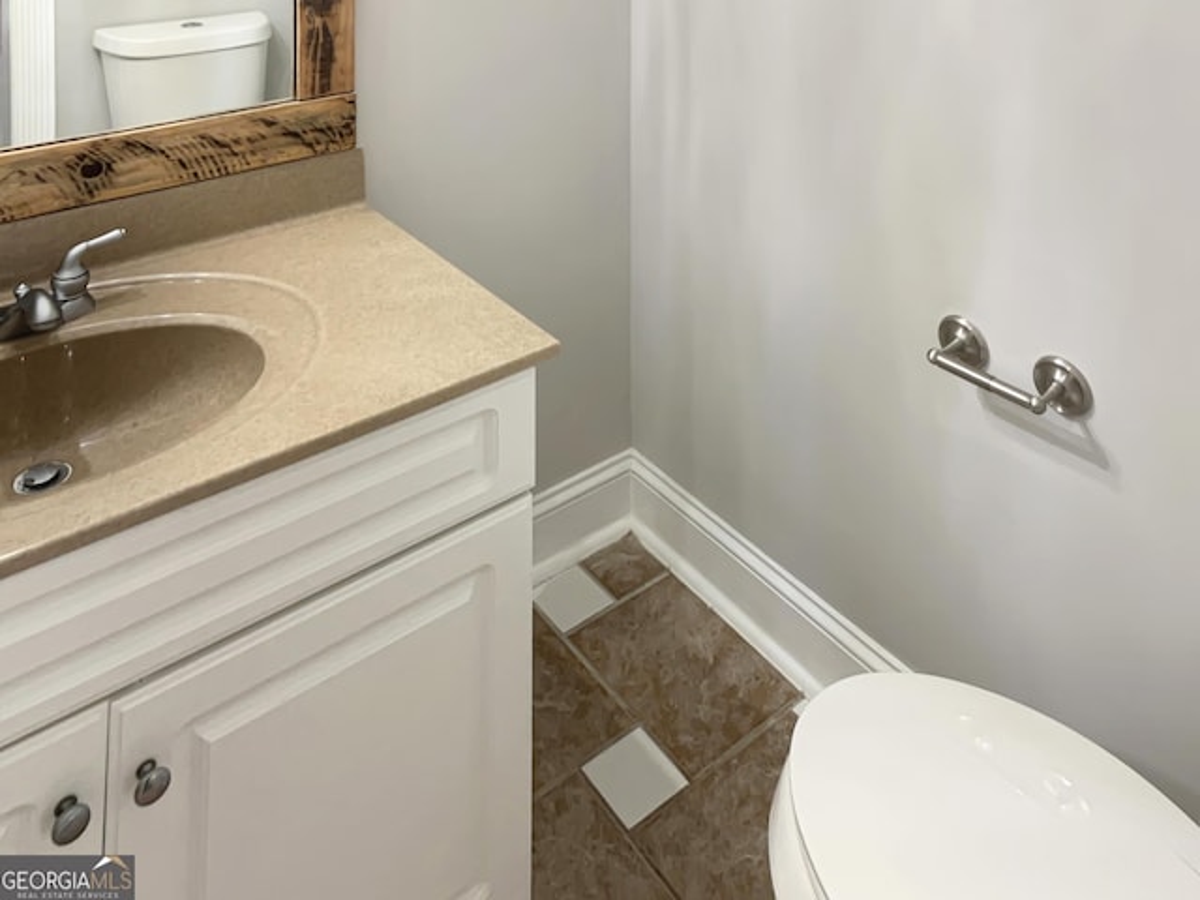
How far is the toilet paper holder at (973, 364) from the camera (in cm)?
118.6
